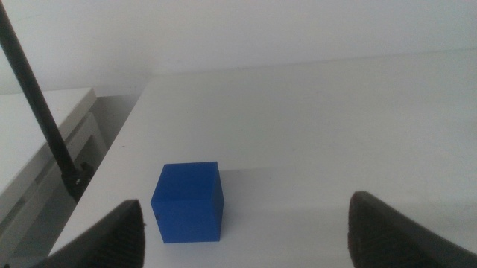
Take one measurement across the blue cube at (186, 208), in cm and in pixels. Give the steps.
Real size: about 6.5 cm
Edge pixels: (185, 163), (188, 242)
Size in pixels = sqrt((188 - 185)^2 + (242 - 163)^2) = 79 px
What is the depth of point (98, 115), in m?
0.66
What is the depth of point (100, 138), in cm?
61.7
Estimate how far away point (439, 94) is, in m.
0.46
